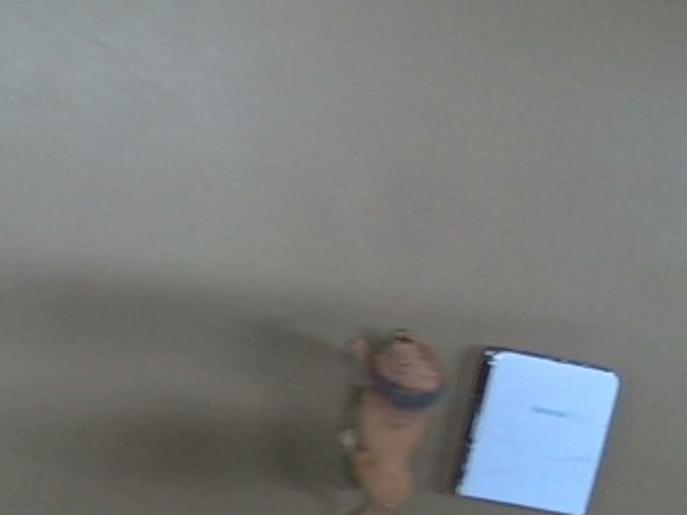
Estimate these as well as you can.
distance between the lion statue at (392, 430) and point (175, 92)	203 mm
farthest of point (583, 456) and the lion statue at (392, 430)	point (583, 456)
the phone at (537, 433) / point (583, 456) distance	32 mm
